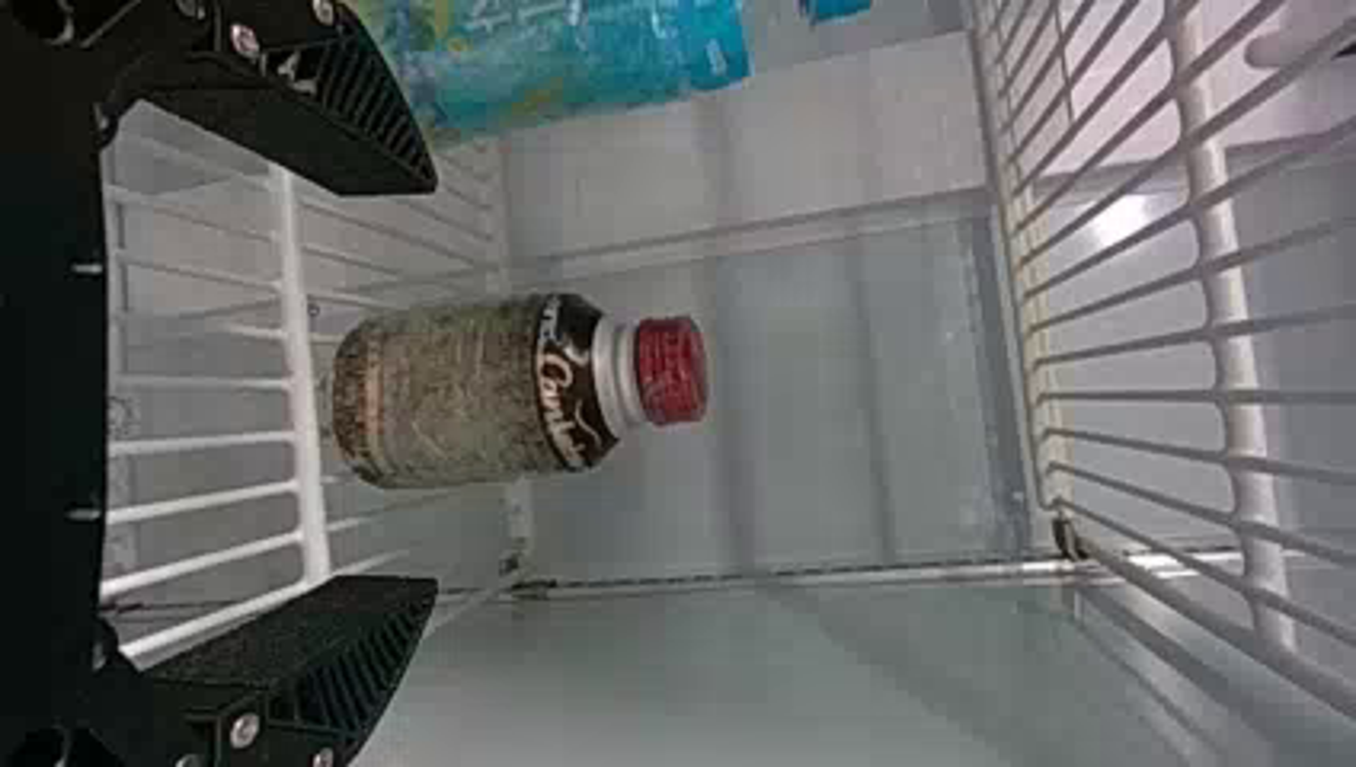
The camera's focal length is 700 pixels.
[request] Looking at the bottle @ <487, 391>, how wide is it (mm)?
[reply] 59mm
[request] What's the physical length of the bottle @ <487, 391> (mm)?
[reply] 130mm
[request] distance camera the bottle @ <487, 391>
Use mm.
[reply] 229mm
